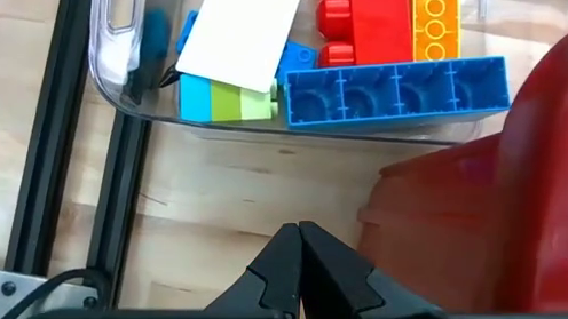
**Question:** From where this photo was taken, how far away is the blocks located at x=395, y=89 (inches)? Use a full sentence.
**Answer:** The blocks located at x=395, y=89 has a depth from the camera of 8 in.

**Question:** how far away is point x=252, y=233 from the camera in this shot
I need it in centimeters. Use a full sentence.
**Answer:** In this image, the depth of point x=252, y=233 is roughly 26 cm.

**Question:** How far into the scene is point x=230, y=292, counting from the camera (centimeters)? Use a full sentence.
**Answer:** The distance from the camera to point x=230, y=292 is 6 cm.

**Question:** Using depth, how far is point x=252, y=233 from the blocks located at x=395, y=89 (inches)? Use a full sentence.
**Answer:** Going straight from point x=252, y=233 to the blocks located at x=395, y=89 covers 5 in.

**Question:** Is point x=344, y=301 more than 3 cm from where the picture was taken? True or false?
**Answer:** true

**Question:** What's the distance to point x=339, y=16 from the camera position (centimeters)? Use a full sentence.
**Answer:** Looking through the camera, point x=339, y=16 is about 25 cm away.

